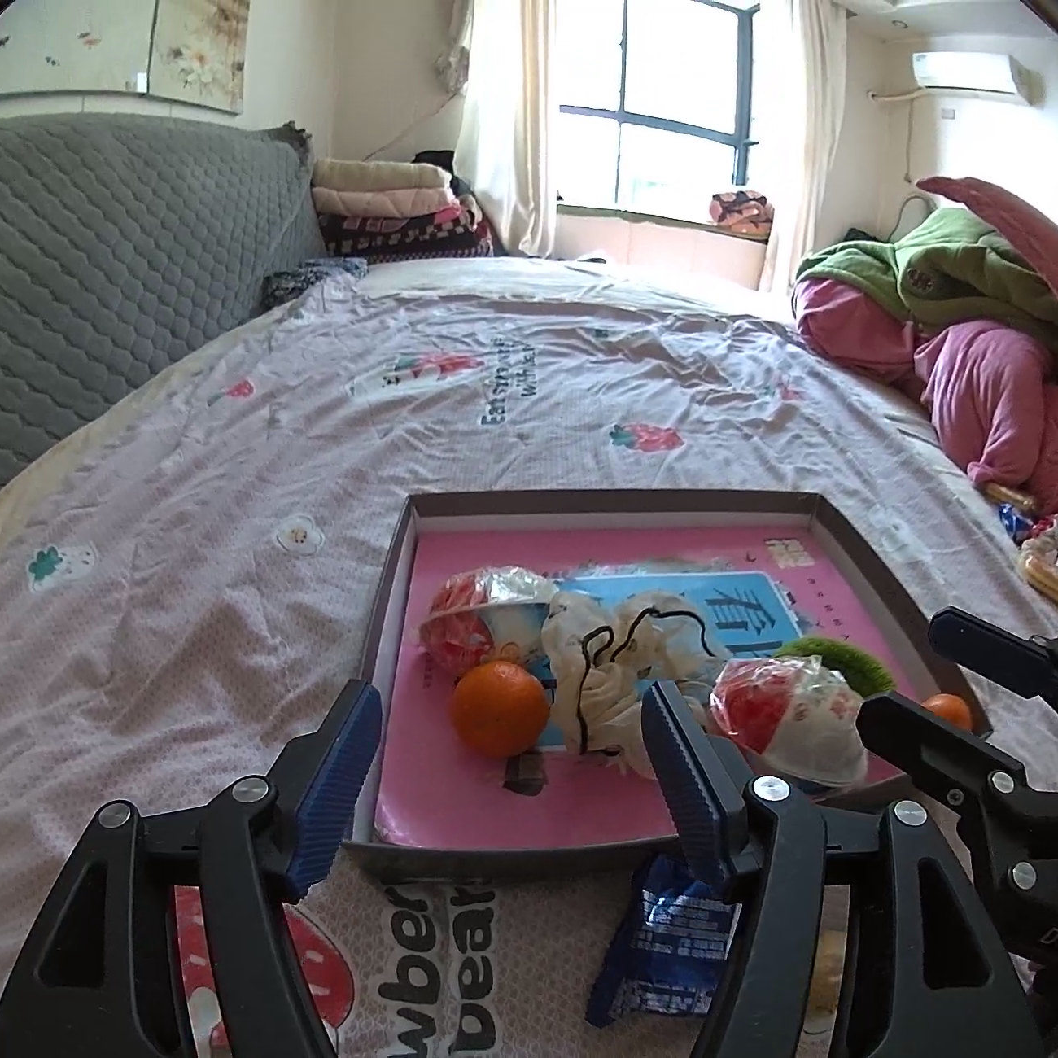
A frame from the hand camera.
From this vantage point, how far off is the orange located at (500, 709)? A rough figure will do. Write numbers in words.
Nineteen centimetres.
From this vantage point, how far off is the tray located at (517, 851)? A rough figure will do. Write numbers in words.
Fourteen centimetres.
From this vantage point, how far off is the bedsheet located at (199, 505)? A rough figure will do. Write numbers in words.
Thirty-four centimetres.
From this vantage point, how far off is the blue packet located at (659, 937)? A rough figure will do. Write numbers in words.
Twelve centimetres.
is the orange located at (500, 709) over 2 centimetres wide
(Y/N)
Y.
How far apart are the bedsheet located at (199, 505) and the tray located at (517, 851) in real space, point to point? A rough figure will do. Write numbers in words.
Thirty-four centimetres.
